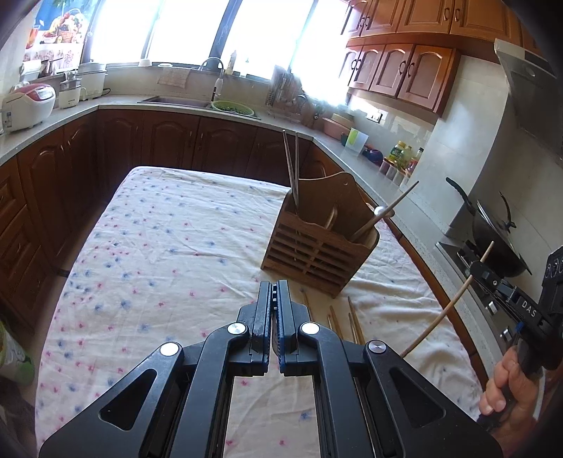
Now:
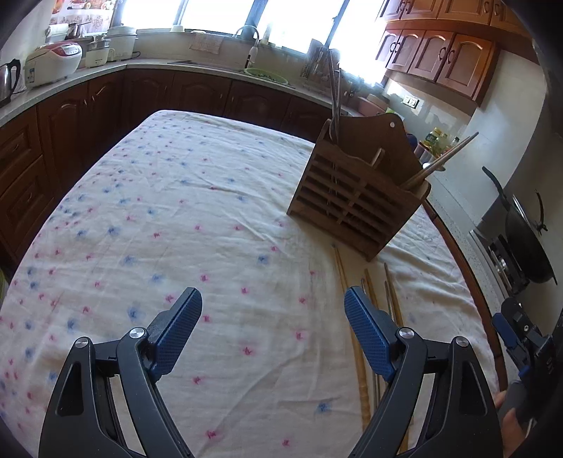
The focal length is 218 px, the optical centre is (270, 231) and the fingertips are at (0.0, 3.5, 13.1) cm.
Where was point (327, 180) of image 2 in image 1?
[291, 242]
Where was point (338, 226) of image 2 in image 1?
[304, 275]
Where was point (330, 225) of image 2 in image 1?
[297, 275]
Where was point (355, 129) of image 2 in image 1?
[313, 191]
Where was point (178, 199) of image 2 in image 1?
[171, 269]
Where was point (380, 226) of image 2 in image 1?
[339, 272]
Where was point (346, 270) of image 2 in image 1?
[313, 310]
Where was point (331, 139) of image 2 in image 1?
[292, 208]
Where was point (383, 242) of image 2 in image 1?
[343, 283]
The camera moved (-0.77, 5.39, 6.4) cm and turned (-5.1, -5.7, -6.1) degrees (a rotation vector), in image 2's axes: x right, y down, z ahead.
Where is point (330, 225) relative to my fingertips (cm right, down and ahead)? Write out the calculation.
Match in image 1: (297, 275)
Lens distortion: small
With the camera's turn undone = (297, 275) rotated by (5.1, 5.7, 6.1) degrees = (315, 259)
Shift in y = 259 - 225 = 34 px
Pixels from centre = 259 - 231 = 28 px
Depth = (focal length * move down - pixels from centre * move ahead) / shift = (218 * 5.39 - 28 * 6.4) / 34 = (1175.02 - 179.2) / 34 = 995.82 / 34 = 29.3 cm
Right of the camera = (x - centre x) * depth / focal length = (330 - 270) * 29.3 / 218 = 8.1 cm
Down from the camera = (y - centre y) * depth / focal length = (225 - 231) * 29.3 / 218 = -0.8 cm
Offset = (right, down, depth) - fingertips = (8.1, -0.8, 29.3) - (0.0, 3.5, 13.1) = (8.1, -4.3, 16.2) cm
Would closing now pinch that exact spot? no
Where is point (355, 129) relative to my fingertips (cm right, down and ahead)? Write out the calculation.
Match in image 1: (313, 191)
Lens distortion: too large to triangulate
Depth by eye ~ 25.2 cm
Right of the camera ~ 11.3 cm
Down from the camera ~ -13.5 cm
Offset = (right, down, depth) - fingertips = (11.3, -13.5, 25.2) - (0.0, 3.5, 13.1) = (11.3, -17.0, 12.1) cm
Would closing now pinch that exact spot? no
